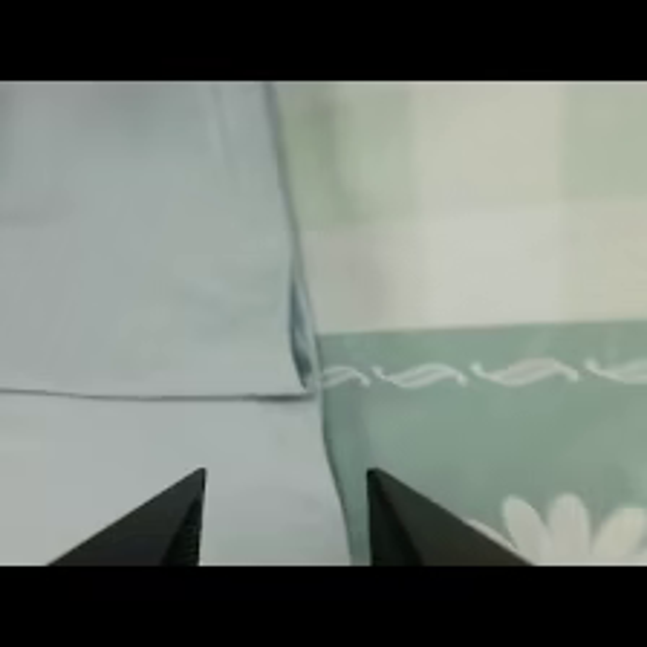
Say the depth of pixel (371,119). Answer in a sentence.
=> Seen from the camera, pixel (371,119) lies at a depth of 202 millimetres.
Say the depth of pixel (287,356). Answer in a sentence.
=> Seen from the camera, pixel (287,356) lies at a depth of 270 millimetres.
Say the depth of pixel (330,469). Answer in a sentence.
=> Seen from the camera, pixel (330,469) lies at a depth of 296 millimetres.
